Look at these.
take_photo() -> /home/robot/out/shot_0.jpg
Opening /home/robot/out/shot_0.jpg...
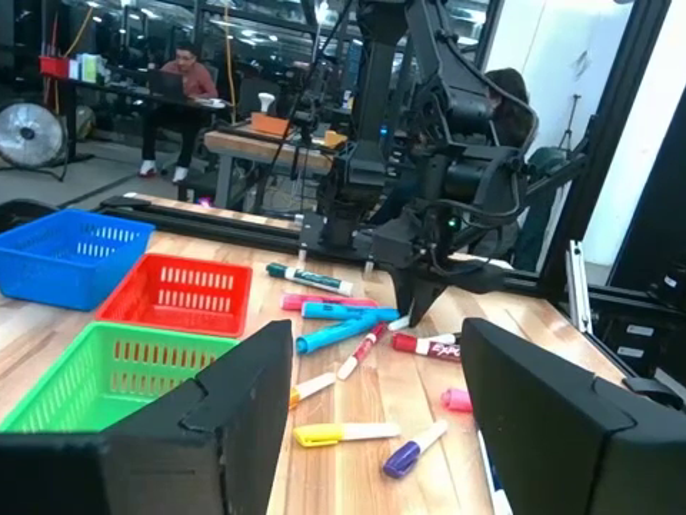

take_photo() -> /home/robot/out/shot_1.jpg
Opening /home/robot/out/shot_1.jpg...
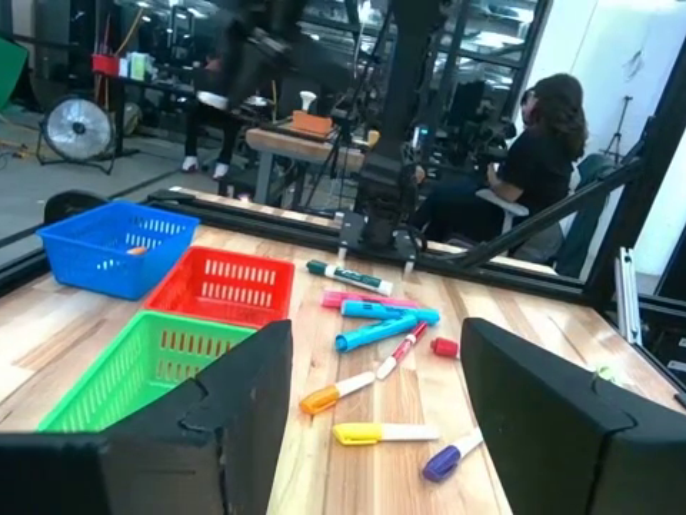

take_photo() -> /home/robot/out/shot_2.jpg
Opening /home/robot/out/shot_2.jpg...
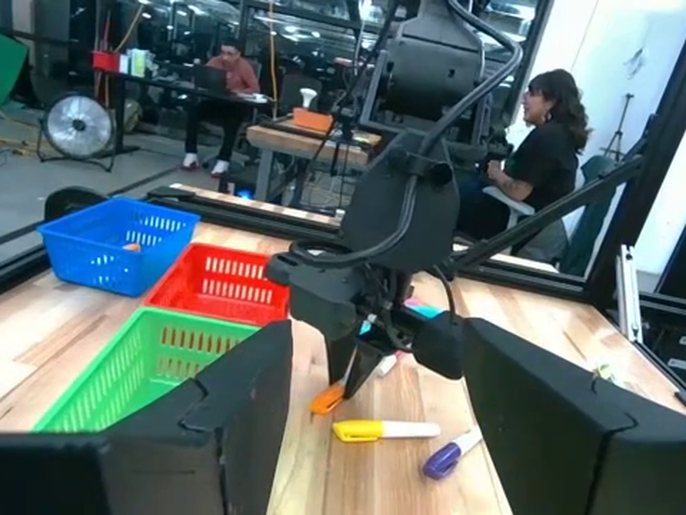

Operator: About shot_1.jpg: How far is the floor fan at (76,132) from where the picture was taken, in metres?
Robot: 3.52 m.
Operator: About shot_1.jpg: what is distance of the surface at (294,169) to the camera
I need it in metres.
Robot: 2.26 m.
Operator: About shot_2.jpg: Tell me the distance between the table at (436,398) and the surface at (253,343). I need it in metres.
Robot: 0.36 m.
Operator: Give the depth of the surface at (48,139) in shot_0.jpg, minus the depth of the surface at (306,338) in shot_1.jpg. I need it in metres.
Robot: 2.91 m.
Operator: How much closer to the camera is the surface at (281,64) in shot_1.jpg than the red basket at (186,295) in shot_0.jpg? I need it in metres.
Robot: 0.08 m.
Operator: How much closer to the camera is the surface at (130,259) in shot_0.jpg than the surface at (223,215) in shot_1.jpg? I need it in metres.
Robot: 0.24 m.
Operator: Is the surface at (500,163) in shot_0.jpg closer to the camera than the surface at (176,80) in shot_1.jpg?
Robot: Yes.
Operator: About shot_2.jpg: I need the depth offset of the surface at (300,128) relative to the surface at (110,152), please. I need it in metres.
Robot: -1.96 m.
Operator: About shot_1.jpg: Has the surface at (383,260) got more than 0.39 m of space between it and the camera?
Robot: Yes.
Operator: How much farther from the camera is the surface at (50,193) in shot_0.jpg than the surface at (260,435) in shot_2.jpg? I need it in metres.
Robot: 3.21 m.
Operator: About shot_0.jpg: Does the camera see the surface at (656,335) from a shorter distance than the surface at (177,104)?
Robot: Yes.
